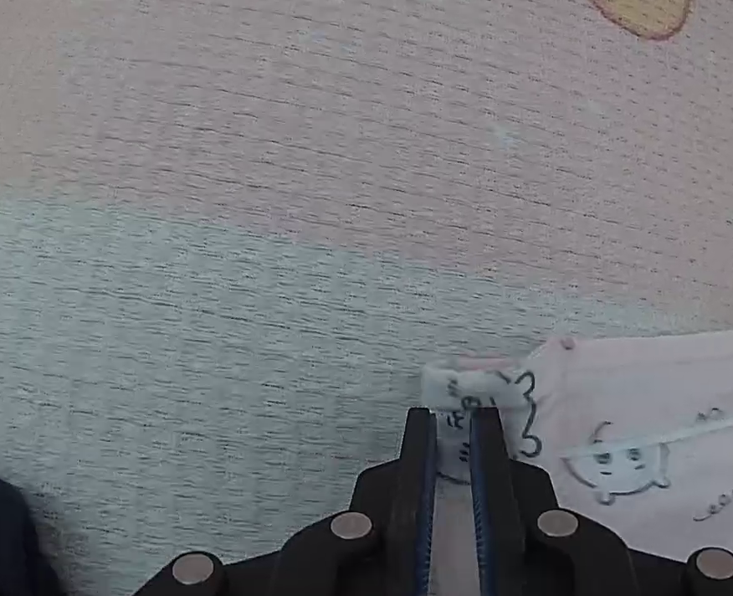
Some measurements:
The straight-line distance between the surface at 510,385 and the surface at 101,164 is thirteen centimetres.
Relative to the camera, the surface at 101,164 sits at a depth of fourteen centimetres.
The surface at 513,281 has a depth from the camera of fifteen centimetres.
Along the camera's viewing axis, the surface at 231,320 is thirteen centimetres out.
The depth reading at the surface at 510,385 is thirteen centimetres.
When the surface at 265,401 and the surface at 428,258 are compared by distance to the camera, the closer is the surface at 265,401.
